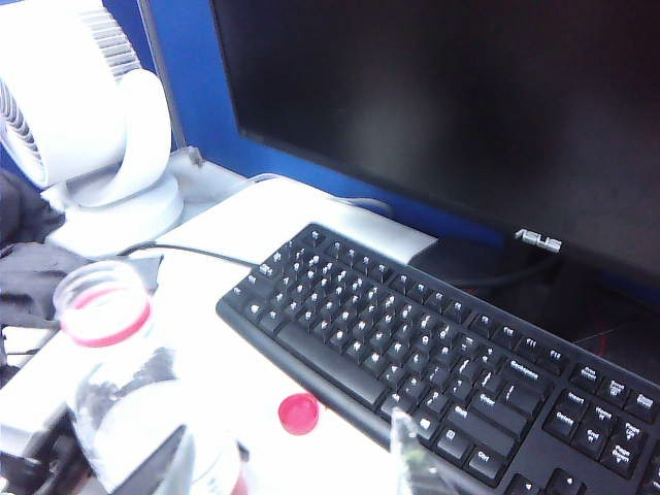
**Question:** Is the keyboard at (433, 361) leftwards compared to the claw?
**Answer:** Nope.

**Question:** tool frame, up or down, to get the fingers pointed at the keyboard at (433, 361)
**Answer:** Down.

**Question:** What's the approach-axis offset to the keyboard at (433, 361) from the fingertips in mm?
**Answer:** 215 millimeters.

